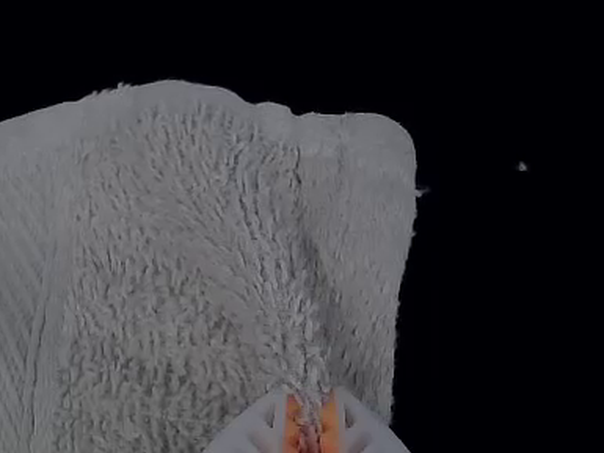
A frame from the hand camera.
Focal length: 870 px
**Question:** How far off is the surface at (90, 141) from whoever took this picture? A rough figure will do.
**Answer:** It's about 171 millimeters away.

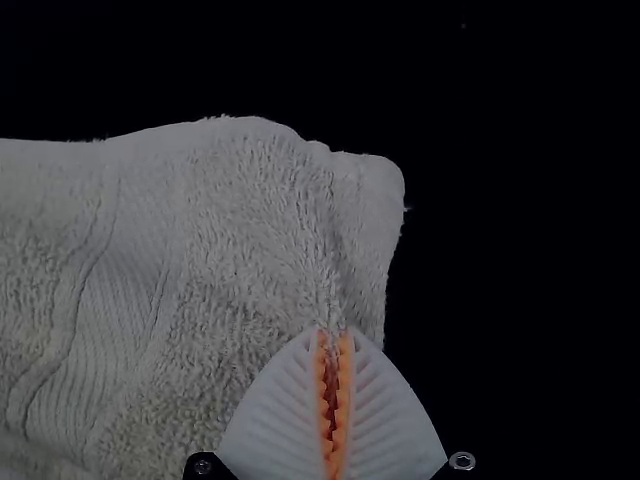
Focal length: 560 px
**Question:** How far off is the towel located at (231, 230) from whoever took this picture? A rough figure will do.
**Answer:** It's about 162 millimeters away.

